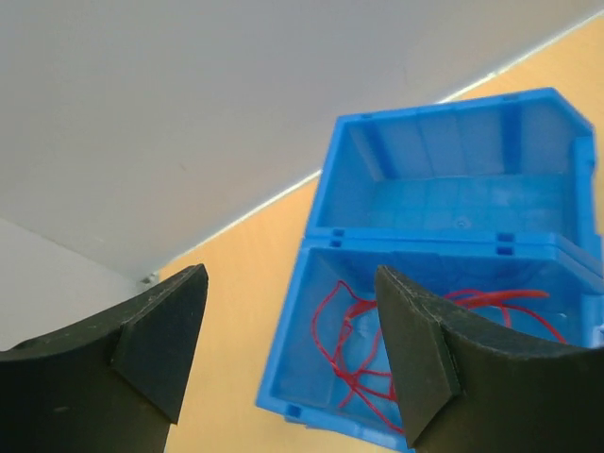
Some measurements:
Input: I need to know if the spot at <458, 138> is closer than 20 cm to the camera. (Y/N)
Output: N
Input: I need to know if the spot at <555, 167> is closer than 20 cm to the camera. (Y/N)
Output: N
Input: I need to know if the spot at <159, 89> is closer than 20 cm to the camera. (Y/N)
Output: N
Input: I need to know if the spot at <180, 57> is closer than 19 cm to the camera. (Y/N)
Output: N
